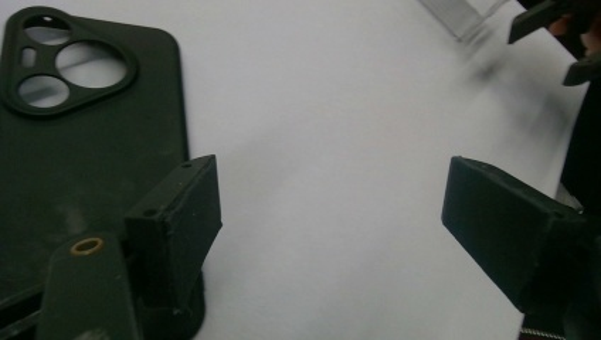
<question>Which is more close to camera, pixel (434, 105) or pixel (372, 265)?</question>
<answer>pixel (372, 265)</answer>
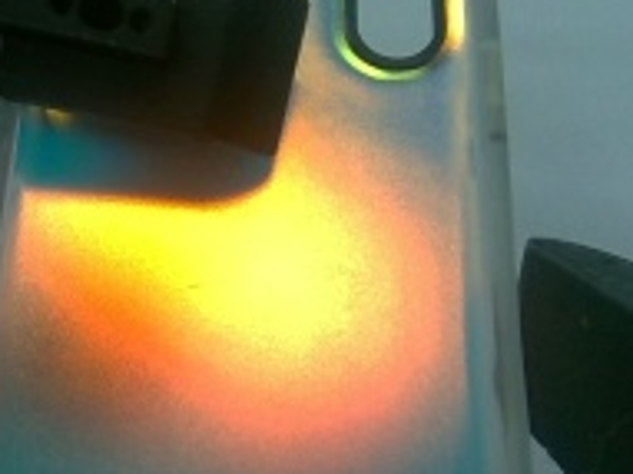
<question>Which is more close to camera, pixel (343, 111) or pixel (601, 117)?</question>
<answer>pixel (343, 111)</answer>
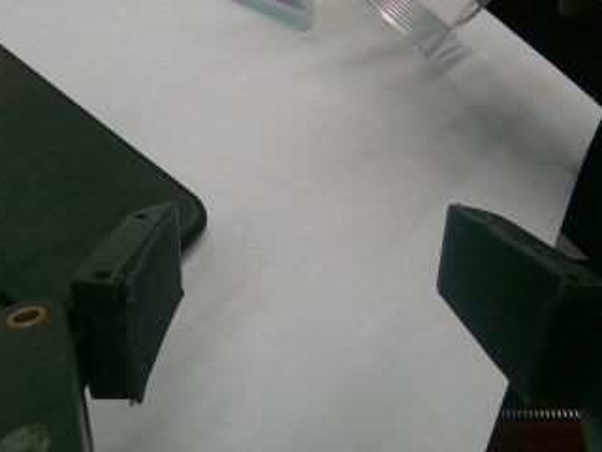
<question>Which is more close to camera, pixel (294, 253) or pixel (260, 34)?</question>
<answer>pixel (294, 253)</answer>
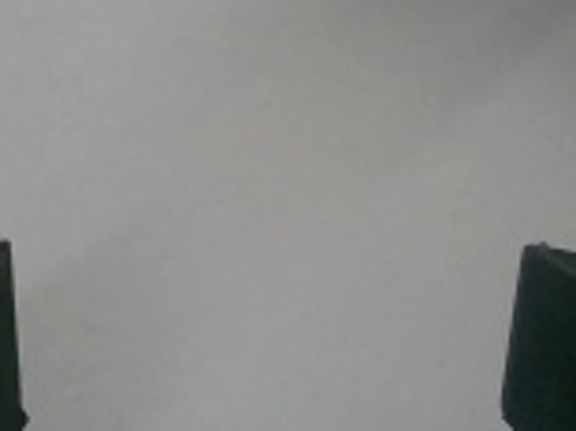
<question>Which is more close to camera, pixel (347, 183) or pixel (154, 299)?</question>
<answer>pixel (154, 299)</answer>
